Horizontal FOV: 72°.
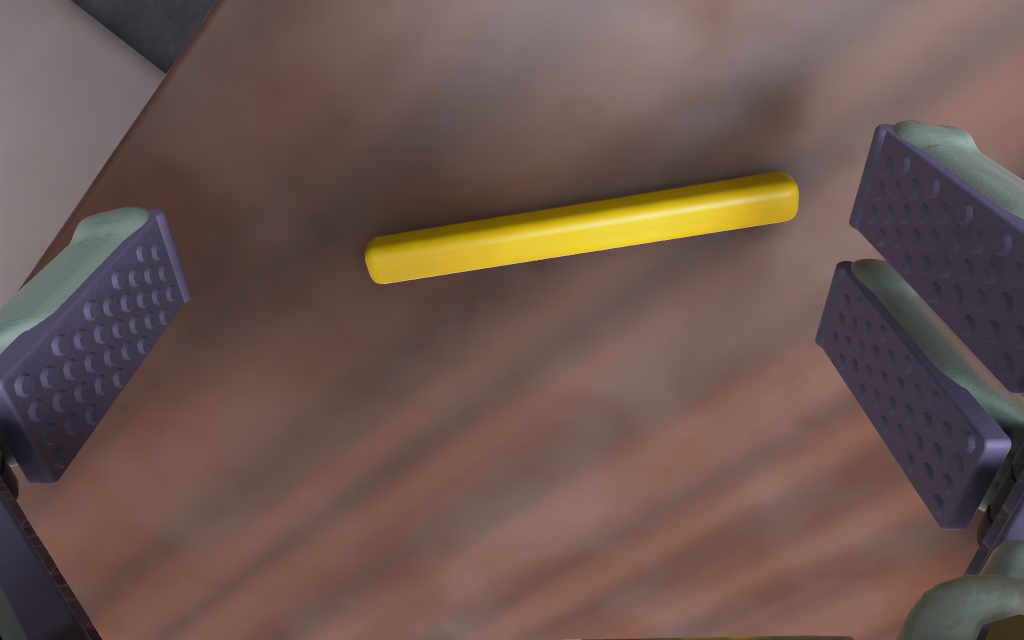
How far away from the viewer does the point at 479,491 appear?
224 mm

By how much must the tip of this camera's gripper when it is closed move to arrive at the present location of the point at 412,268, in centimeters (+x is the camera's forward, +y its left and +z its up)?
(3.6, 2.3, -0.1)

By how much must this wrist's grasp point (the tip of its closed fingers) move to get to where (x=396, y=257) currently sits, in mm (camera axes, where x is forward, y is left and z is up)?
(34, 26, 1)

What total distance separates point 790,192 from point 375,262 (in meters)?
0.094

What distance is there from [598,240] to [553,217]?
0.012 meters

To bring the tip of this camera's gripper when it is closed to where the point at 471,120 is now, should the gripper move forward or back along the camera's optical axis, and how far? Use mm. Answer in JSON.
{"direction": "forward", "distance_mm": 26}

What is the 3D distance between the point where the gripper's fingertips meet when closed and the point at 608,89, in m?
0.047

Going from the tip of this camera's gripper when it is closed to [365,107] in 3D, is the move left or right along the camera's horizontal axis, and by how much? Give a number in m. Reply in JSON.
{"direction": "left", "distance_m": 0.032}

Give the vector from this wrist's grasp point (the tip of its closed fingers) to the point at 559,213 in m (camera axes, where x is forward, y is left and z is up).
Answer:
(0.033, -0.011, 0.011)

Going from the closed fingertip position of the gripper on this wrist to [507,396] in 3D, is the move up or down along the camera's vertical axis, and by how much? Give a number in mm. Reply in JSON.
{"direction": "down", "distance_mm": 35}

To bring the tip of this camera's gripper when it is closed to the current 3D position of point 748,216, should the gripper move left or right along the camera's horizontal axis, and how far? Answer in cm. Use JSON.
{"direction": "right", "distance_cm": 5.3}

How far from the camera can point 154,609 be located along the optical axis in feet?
0.845

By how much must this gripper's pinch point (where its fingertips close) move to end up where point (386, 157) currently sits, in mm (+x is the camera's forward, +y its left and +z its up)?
(31, 28, 23)

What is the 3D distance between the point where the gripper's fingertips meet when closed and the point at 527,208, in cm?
4.0

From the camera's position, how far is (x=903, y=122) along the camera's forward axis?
0.115 metres

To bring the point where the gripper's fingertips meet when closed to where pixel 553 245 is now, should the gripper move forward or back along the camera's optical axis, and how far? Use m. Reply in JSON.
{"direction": "forward", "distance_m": 0.033}

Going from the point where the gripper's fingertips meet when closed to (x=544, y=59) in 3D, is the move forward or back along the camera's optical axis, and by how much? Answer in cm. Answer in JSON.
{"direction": "forward", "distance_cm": 1.9}

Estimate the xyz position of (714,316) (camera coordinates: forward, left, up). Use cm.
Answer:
(18.6, -5.3, 0.1)

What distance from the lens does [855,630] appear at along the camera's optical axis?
0.270 m
